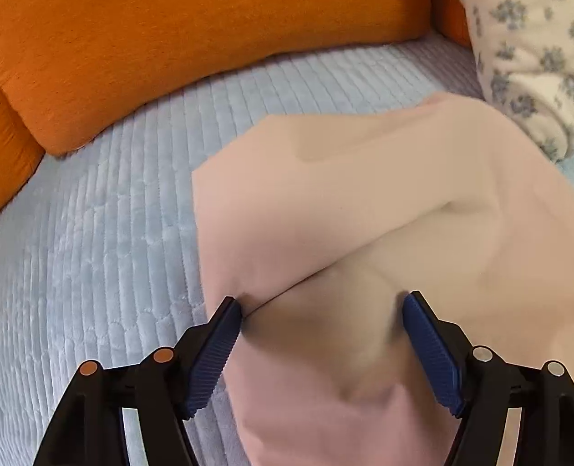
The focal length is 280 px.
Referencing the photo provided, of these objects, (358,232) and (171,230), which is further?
(171,230)

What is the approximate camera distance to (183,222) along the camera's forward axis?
220 millimetres

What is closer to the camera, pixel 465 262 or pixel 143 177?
pixel 465 262

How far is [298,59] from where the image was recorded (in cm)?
28.6

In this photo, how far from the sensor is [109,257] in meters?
0.215

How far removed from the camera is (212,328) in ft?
0.323

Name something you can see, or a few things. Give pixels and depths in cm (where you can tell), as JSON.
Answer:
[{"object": "floral pillow", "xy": [545, 16]}, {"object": "orange cushion", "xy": [180, 20], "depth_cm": 20.7}, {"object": "blue bed", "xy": [89, 261], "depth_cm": 21.2}]

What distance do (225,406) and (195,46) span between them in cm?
31.5

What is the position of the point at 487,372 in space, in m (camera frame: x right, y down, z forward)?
(0.058, 0.042, 0.061)

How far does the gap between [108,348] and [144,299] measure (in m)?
0.058

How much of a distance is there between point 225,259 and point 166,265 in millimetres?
91

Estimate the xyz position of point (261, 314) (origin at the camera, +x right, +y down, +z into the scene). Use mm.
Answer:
(-13, 38, 130)

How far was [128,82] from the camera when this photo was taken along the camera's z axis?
237 millimetres

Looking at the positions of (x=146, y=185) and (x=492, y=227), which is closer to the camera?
(x=492, y=227)

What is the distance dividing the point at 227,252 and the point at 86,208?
0.662ft

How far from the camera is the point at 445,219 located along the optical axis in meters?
0.129

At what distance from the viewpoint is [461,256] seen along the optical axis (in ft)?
0.413

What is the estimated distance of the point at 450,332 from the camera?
0.083 metres
